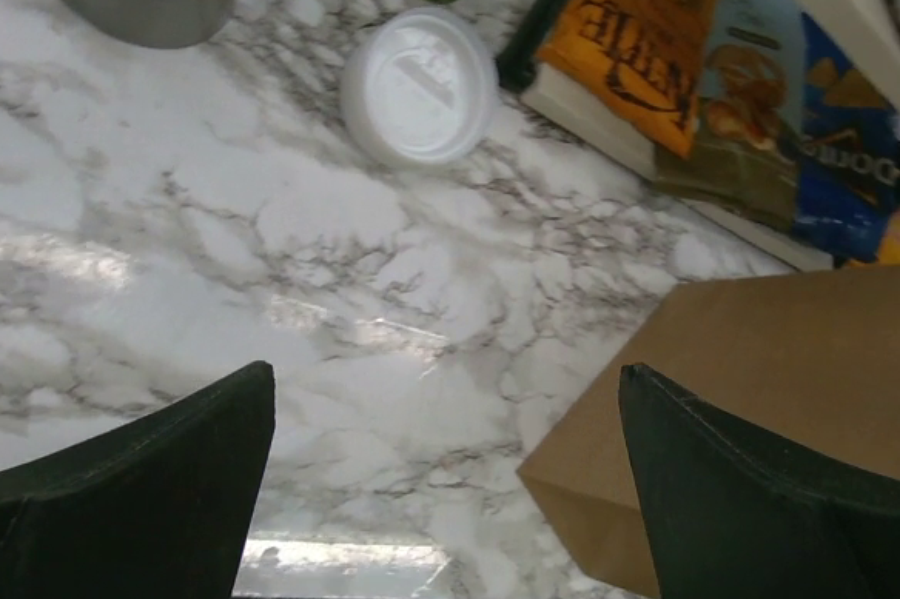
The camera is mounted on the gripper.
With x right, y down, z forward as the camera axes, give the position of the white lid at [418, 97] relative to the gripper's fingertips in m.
(-0.028, -0.146, 0.232)
